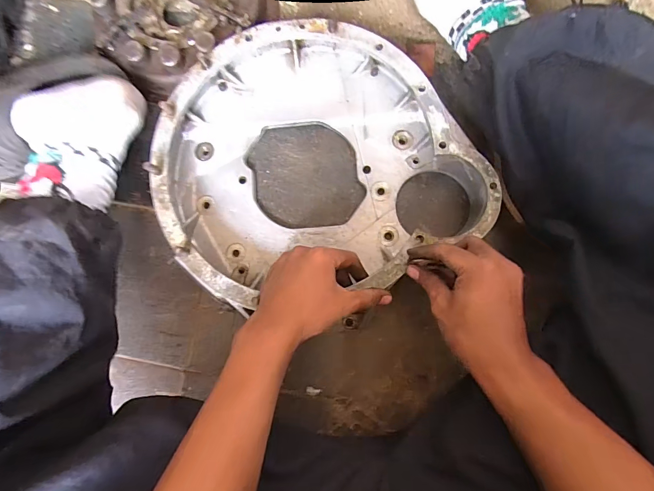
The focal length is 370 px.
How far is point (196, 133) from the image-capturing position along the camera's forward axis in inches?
19.70

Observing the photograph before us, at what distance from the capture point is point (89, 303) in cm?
36.7

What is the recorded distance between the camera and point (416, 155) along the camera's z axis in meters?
0.481

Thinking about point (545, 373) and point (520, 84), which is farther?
point (520, 84)

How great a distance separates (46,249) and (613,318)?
49.5 centimetres

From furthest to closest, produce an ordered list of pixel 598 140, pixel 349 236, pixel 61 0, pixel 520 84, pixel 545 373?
pixel 61 0, pixel 349 236, pixel 520 84, pixel 598 140, pixel 545 373

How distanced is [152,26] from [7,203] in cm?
30.8

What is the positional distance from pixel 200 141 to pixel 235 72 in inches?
4.03

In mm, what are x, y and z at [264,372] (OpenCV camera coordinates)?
(-53, 108, 318)

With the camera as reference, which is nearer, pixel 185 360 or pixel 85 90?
pixel 85 90

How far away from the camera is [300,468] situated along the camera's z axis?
14.66 inches

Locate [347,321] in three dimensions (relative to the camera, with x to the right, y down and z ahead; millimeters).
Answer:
(26, 96, 471)

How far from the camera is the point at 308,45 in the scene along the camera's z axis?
49.4cm

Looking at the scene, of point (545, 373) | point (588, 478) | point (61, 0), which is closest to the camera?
point (588, 478)

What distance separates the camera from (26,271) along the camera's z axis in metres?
0.326

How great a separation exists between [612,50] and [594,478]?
371mm

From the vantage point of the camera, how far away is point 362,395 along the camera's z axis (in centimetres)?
49.0

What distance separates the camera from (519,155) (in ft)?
1.395

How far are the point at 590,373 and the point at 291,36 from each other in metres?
0.468

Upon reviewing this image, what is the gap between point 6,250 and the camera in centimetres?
32.5

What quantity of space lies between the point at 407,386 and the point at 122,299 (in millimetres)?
401

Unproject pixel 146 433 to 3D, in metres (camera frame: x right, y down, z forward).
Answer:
(-0.162, 0.169, 0.333)

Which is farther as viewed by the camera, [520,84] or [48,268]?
[520,84]
